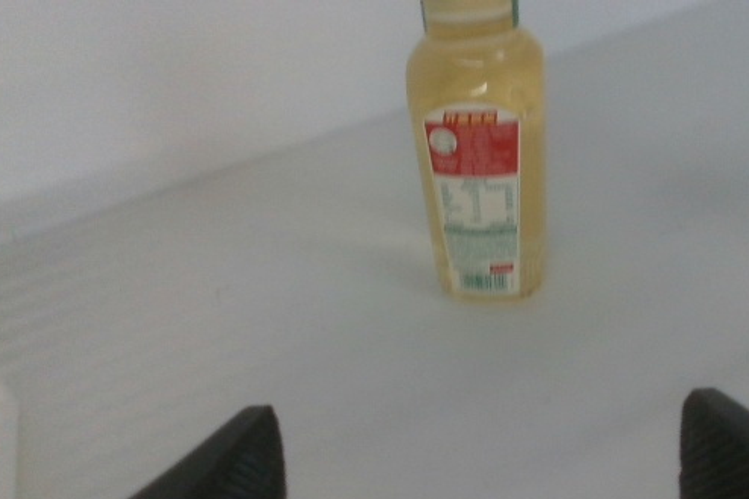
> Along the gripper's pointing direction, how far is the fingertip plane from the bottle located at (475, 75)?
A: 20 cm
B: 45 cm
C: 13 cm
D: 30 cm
A: 20 cm
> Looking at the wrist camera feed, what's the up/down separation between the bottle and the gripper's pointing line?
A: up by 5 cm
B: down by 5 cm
A: up by 5 cm
